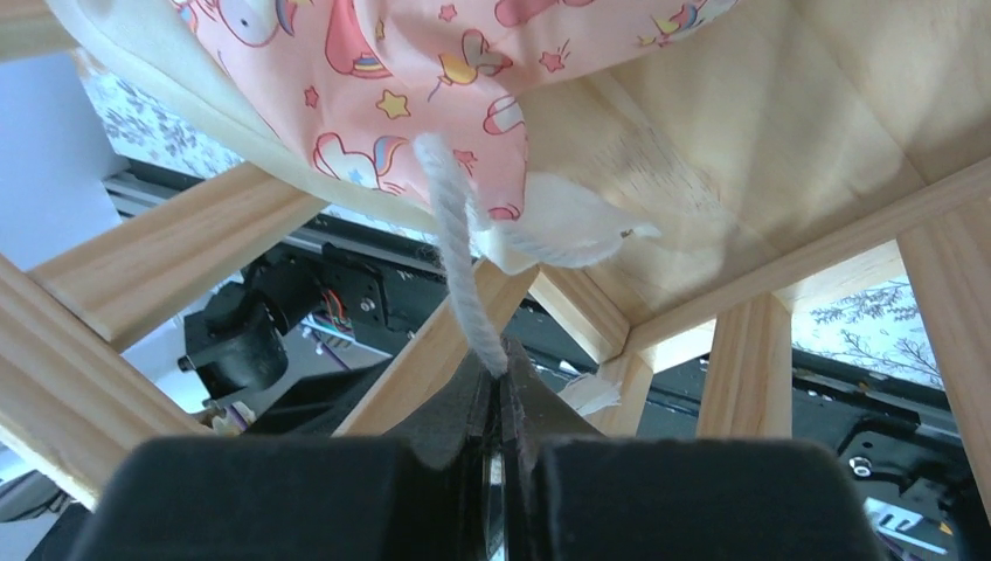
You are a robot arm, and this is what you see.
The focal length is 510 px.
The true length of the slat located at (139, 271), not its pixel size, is 77 mm.
